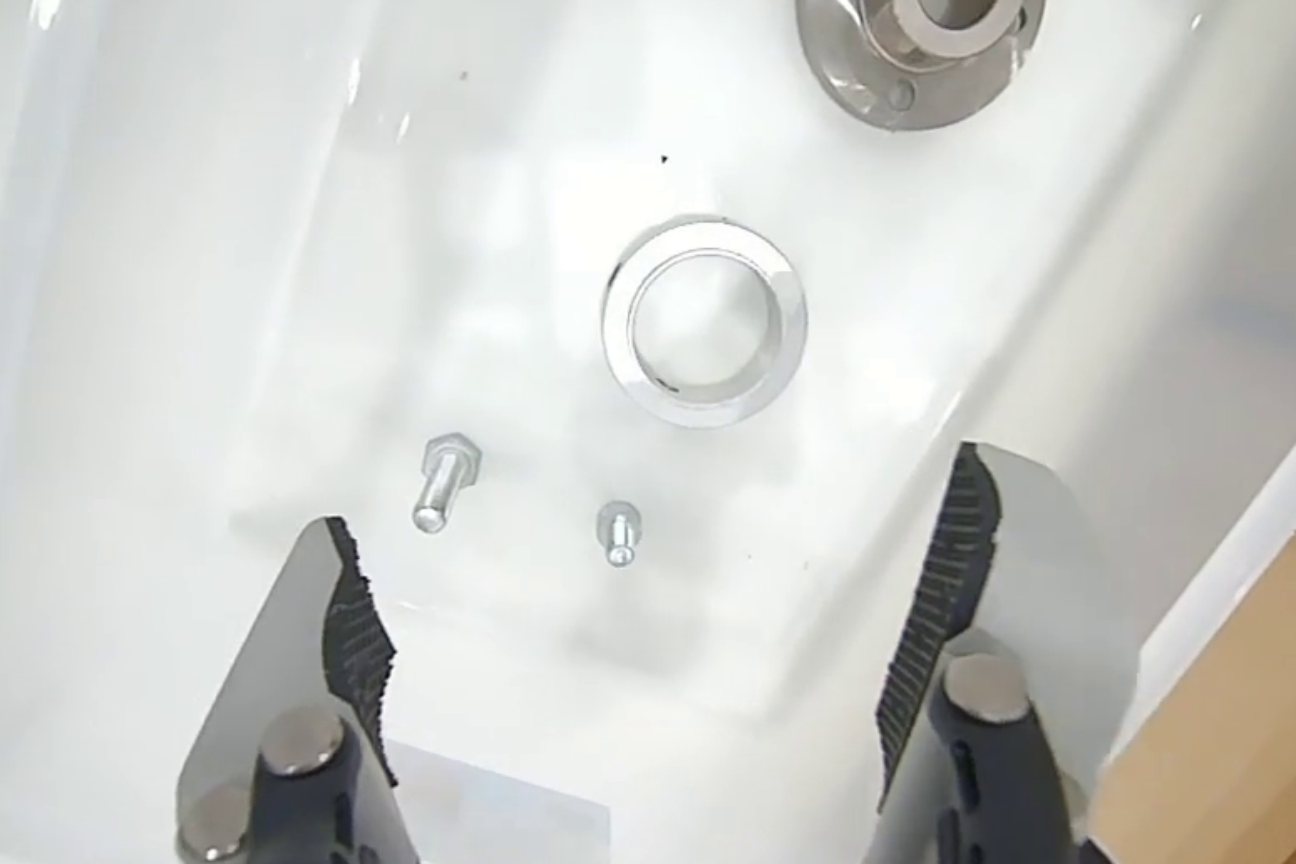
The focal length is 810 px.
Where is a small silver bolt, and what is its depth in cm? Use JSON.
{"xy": [447, 462], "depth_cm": 20.6}
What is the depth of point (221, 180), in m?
0.180
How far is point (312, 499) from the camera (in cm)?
21.4
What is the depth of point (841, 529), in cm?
23.3
